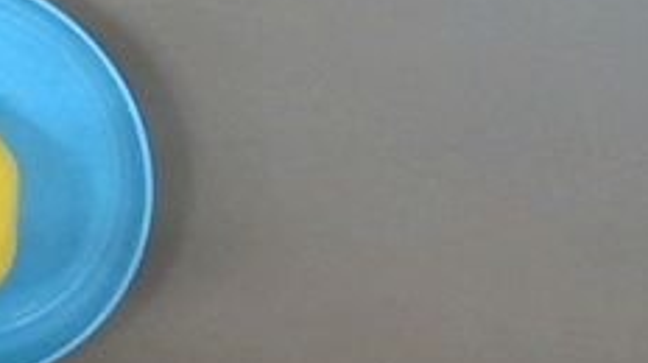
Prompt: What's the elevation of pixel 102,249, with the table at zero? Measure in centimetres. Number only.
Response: 1.7

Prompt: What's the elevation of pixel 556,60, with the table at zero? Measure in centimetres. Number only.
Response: 0.0

